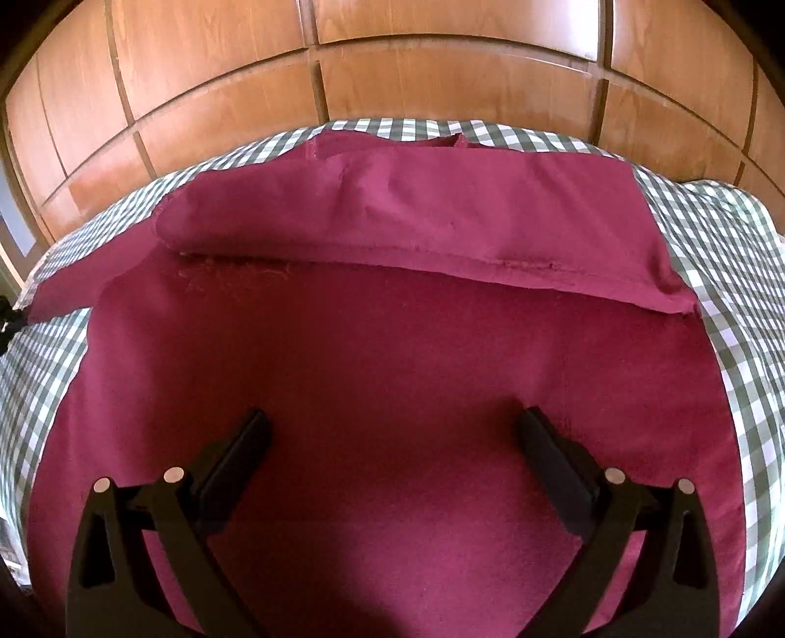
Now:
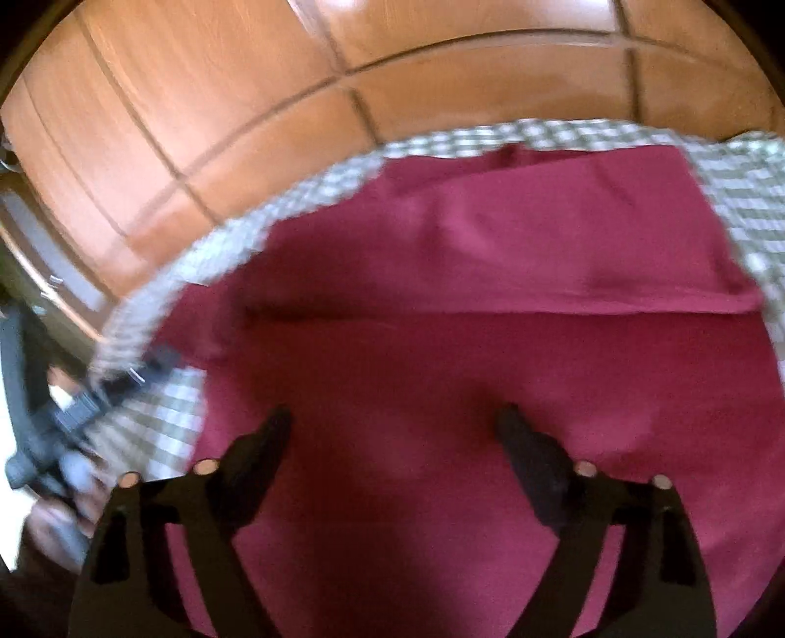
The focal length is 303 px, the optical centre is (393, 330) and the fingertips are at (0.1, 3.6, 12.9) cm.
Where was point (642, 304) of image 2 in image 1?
[562, 283]
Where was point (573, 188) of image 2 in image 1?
[505, 174]
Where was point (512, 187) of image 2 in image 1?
[441, 163]
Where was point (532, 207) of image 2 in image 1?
[458, 183]
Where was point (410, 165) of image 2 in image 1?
[346, 136]
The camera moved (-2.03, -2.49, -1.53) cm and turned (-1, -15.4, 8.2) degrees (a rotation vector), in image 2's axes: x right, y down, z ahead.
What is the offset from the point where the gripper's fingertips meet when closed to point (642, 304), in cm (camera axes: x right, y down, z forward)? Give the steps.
Same point in image 1: (562, 283)
Lens distortion: large, but it mostly cancels out here
Corrected for the turn = (562, 283) rotated by (1, 15.4, -8.2) degrees = (680, 231)
Disparity in y = 231 - 304 = -73 px
Pixels from centre = 231 - 330 = -99 px
Depth = (focal length · move down - pixels from centre · move ahead) / disparity = (303 · (-2.49) - (-99) · (-1.53)) / (-73) = (-754.47 - 151.47) / (-73) = -905.94 / (-73) = 12.4 cm
Right of the camera ≈ 13.7 cm
Down from the camera ≈ -1.4 cm
From the fingertips = (right, down, depth) - fingertips = (13.7, -1.4, 12.4) - (0.1, 3.6, 12.9) = (13.6, -5.0, -0.5) cm
Between the fingers? no
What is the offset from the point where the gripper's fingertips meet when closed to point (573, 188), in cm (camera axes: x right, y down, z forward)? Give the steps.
Same point in image 1: (505, 174)
Lens distortion: large, but it mostly cancels out here
Corrected for the turn = (505, 174) rotated by (1, 15.4, -8.2) degrees = (583, 121)
Disparity in y = 121 - 188 = -67 px
Pixels from centre = 121 - 330 = -209 px
Depth = (focal length · move down - pixels from centre · move ahead) / disparity = (303 · (-2.49) - (-209) · (-1.53)) / (-67) = (-754.47 - 319.77) / (-67) = -1074.24 / (-67) = 16.0 cm
Right of the camera ≈ 12.0 cm
Down from the camera ≈ -9.5 cm
From the fingertips = (right, down, depth) - fingertips = (12.0, -9.5, 16.0) - (0.1, 3.6, 12.9) = (11.9, -13.1, 3.1) cm
Between the fingers? no
